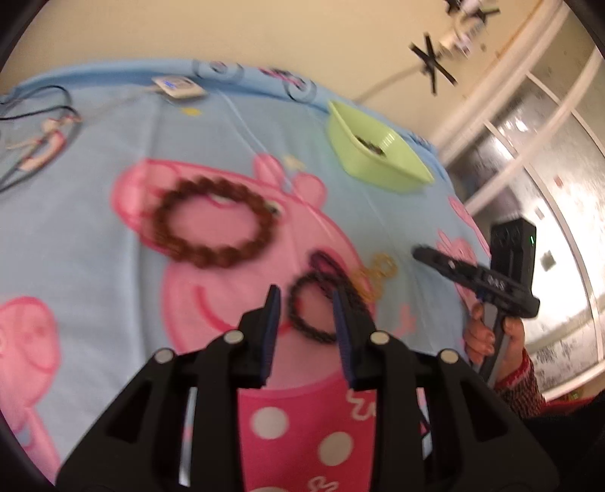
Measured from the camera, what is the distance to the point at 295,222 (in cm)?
21.8

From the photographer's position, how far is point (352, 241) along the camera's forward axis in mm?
239

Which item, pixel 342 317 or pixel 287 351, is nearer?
pixel 342 317

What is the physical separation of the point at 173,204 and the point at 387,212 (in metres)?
0.262

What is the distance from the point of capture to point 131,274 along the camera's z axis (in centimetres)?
12.3

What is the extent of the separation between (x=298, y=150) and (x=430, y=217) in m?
0.261

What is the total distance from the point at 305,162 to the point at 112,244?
0.767 feet

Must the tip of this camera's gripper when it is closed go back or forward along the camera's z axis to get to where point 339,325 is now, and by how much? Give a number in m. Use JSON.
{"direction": "back", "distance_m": 0.034}

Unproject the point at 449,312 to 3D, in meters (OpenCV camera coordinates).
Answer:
(0.189, 0.095, 0.255)

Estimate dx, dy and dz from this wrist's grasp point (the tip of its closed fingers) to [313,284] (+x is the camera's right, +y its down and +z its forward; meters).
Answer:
(0.007, 0.001, 0.058)

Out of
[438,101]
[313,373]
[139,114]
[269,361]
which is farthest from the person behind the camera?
[438,101]

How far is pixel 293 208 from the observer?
22.7cm

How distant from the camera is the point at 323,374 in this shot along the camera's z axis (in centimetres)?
14.8

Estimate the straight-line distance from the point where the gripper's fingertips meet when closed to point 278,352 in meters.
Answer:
0.047

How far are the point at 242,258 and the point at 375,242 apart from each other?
0.507 ft

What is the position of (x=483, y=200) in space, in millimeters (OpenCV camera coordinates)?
(554, -124, 567)

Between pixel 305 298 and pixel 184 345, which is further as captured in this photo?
pixel 305 298

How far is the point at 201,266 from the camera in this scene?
14.9cm

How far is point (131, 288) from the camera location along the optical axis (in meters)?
0.118

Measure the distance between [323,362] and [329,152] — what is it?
285mm

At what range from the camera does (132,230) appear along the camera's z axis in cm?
13.8

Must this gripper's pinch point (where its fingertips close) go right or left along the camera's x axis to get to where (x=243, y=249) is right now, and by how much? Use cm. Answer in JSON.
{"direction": "left", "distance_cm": 4.5}

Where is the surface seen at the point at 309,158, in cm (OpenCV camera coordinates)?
(0.5, -10.7, 29.4)

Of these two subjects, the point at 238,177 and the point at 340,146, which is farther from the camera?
the point at 340,146

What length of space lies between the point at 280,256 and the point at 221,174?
0.100m

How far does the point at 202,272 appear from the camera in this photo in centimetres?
15.1

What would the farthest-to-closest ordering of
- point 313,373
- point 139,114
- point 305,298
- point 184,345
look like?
point 139,114, point 305,298, point 313,373, point 184,345
